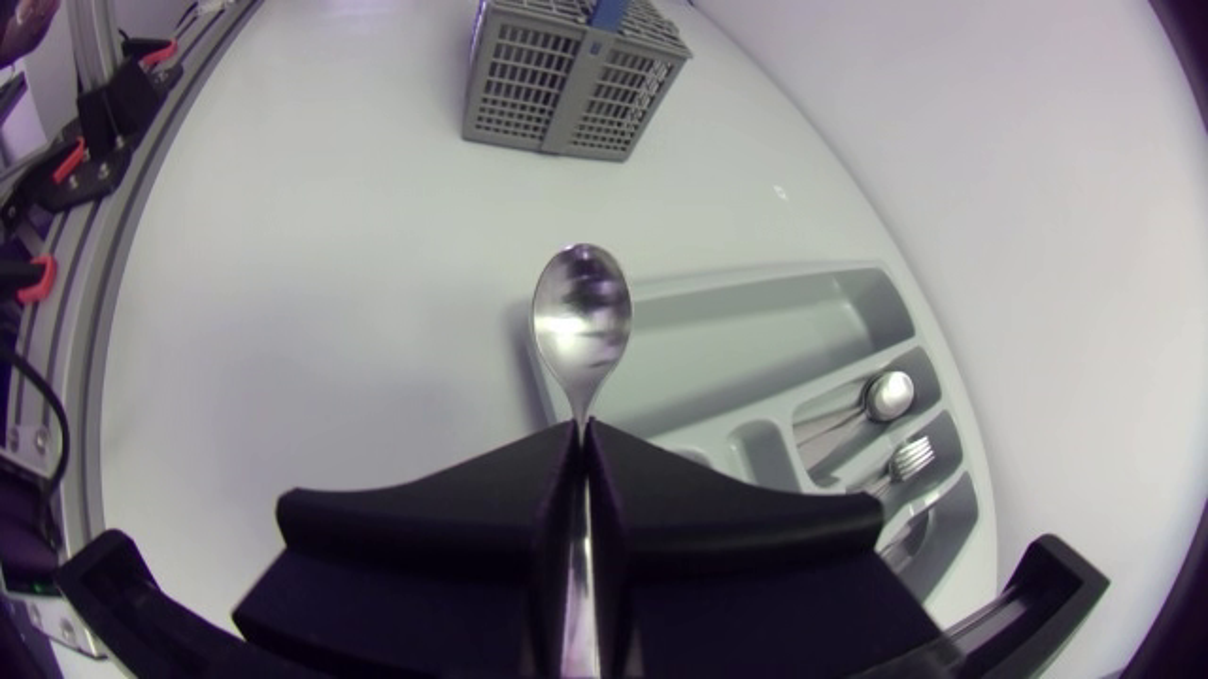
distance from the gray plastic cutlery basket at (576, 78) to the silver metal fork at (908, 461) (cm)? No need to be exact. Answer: 42 cm.
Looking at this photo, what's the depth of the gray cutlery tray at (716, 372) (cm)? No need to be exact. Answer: 28 cm.
